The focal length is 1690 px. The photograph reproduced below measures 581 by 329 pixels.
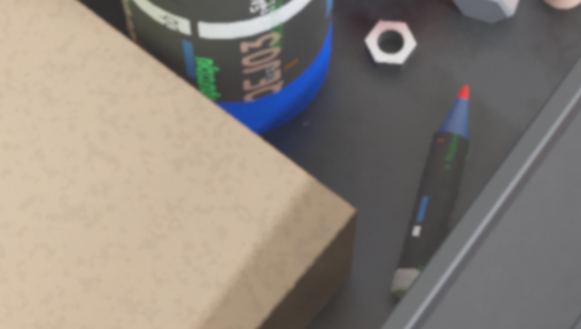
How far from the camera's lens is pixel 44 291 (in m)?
0.636

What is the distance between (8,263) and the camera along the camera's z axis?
0.640 meters

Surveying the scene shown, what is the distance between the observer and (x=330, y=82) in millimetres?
757

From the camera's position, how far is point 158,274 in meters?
0.639

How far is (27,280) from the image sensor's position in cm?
63.8

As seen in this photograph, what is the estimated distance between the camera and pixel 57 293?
2.087 feet
